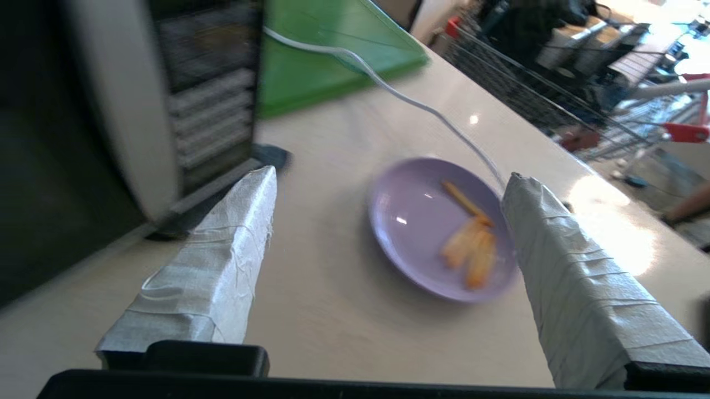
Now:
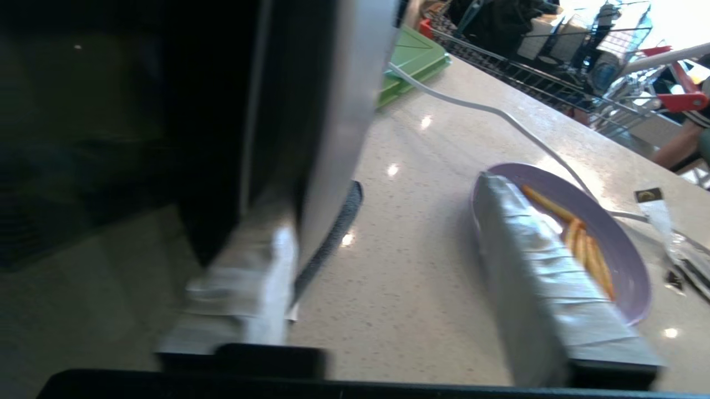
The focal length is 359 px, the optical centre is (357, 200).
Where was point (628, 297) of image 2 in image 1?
[494, 283]
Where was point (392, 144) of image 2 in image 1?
[340, 128]
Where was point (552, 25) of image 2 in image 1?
[573, 38]
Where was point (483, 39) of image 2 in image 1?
[503, 43]
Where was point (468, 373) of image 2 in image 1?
[319, 299]
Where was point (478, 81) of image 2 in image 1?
[456, 85]
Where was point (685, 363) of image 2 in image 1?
[524, 342]
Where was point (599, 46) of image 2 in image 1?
[611, 66]
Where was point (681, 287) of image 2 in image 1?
hidden
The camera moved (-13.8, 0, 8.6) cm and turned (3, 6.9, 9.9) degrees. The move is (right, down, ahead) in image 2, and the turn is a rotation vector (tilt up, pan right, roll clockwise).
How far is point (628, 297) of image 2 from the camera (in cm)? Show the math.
Match in image 1: (494, 283)
Lens distortion: small
Without the rotation = (494, 283) rotated by (-3, -6.9, -9.9) degrees = (461, 279)
Parallax in x = 461 - 628 = -167 px
Pixels from centre = 461 - 357 = 104 px
Depth = (focal length × move right - pixels from centre × move ahead) / parallax = (359 × (-13.8) - 104 × 8.6) / (-167) = (-4954.2 - 894.4) / (-167) = -5848.6 / (-167) = 35.0 cm
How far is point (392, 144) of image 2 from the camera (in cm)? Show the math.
Match in image 1: (340, 128)
Lens distortion: small
Without the rotation = (340, 128) rotated by (-3, -6.9, -9.9) degrees = (286, 154)
Parallax in x = 286 - 392 = -106 px
Pixels from centre = 286 - 357 = -71 px
Depth = (focal length × move right - pixels from centre × move ahead) / parallax = (359 × (-13.8) - (-71) × 8.6) / (-106) = (-4954.2 - (-610.6)) / (-106) = -4343.6 / (-106) = 41.0 cm
